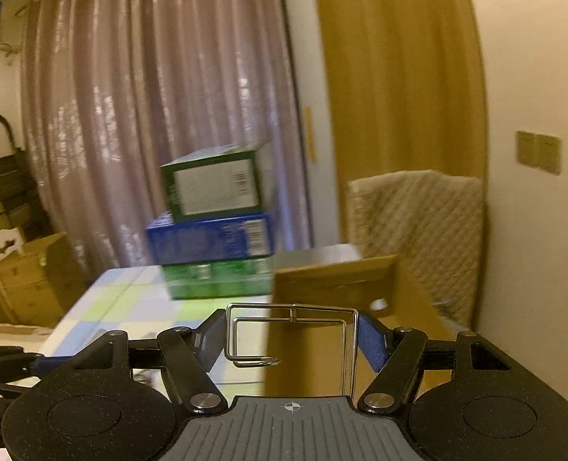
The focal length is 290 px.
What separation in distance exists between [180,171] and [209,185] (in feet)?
0.215

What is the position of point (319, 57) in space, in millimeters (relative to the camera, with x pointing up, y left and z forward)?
(465, -91, 693)

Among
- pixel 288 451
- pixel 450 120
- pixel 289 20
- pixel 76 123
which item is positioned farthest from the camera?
pixel 76 123

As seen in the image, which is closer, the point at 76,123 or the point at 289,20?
the point at 289,20

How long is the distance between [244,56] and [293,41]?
0.261 metres

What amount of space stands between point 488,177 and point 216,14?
1509mm

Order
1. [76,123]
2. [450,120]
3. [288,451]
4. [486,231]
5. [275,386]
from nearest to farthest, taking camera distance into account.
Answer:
[288,451] → [275,386] → [450,120] → [486,231] → [76,123]

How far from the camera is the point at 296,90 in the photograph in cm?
139.8

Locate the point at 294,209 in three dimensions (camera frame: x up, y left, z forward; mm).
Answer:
(121, -57, 1690)

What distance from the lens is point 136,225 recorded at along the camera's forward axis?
1677mm

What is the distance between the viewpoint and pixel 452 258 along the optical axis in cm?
76.9

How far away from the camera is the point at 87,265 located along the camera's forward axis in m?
1.742

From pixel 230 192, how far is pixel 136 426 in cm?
53.9

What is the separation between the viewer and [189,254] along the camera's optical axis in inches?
24.24

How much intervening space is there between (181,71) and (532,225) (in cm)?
168.5

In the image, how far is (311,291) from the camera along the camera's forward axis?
490 mm

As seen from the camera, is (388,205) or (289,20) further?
(289,20)

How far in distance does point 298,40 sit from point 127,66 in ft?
3.119

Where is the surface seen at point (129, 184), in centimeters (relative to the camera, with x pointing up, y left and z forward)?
(28.1, 91.8, 158.0)

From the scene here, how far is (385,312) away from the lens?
1.669 feet

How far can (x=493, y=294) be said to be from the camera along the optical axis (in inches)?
30.74

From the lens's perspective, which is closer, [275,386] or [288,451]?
[288,451]

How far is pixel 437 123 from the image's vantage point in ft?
2.345
